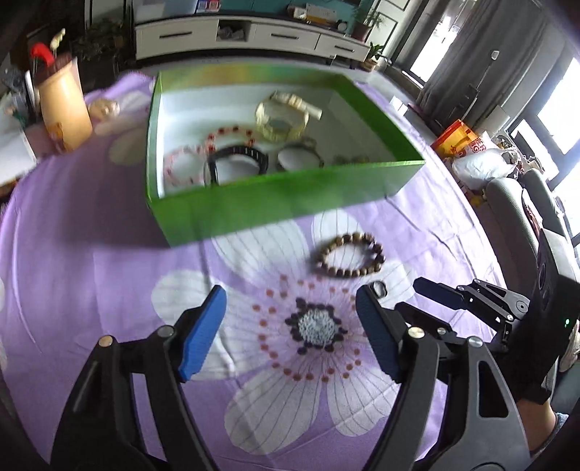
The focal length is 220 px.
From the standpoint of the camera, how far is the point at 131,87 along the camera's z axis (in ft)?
0.864

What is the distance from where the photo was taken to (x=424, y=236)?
26.2 cm

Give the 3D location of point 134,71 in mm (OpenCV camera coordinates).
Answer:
(-1138, -1158, 1000)

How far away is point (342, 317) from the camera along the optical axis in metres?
0.185

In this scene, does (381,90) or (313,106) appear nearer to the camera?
(313,106)

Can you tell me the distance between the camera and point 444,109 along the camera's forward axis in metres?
1.521

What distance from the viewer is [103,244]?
0.153 meters

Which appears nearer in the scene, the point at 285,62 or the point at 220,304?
the point at 220,304

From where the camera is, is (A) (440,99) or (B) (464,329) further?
(A) (440,99)

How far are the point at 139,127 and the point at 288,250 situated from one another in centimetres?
25.7

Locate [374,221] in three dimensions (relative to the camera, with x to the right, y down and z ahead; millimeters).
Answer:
(98, -10, 248)

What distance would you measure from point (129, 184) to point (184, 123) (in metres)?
0.113

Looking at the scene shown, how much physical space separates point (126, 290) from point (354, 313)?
0.202m

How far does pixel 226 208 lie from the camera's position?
15.4 centimetres

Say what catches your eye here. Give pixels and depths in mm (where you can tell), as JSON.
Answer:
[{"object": "green box", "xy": [275, 203], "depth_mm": 175}, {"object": "purple cloth", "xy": [90, 275]}]

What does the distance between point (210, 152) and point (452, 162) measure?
4.368 feet

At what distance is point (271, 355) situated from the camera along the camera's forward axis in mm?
155

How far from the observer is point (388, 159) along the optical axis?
0.266 meters
